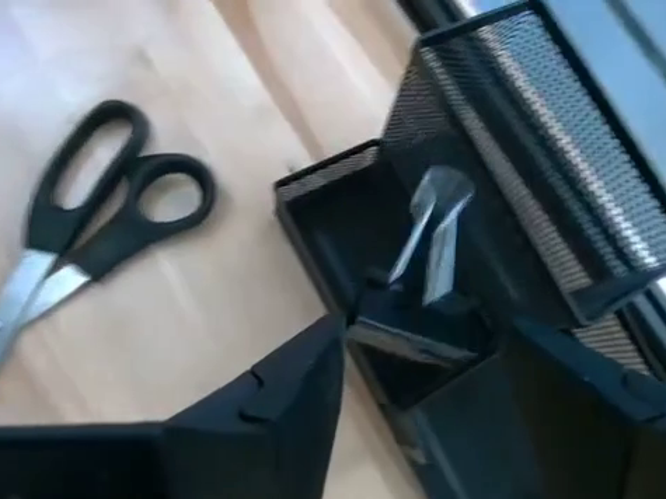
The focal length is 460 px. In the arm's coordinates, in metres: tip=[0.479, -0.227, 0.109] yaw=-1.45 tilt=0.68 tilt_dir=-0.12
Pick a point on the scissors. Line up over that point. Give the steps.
Scissors: at (35, 289)
Spot straight below the gripper: (366, 358)
Gap right in the image ≈ -0.142 m
Gap up in the image ≈ 0.027 m
Image right, in the arm's axes = (cos(yaw), sin(yaw)) = (cos(-1.45), sin(-1.45)) = (0.121, -0.993)
Image up, in the arm's axes = (-sin(yaw), cos(yaw)) = (0.993, 0.121)
Move = gap right × image right + gap up × image up = -0.142 × (0.121, -0.993) + 0.027 × (0.993, 0.121) = (0.010, 0.144) m
New position = tip + move = (0.479, -0.227) + (0.010, 0.144) = (0.489, -0.083) m
Distance to move = √(0.010² + 0.144²) = 0.144 m
Lined up before moving (within 0.02 m)? 0.144 ≥ 0.02, so no
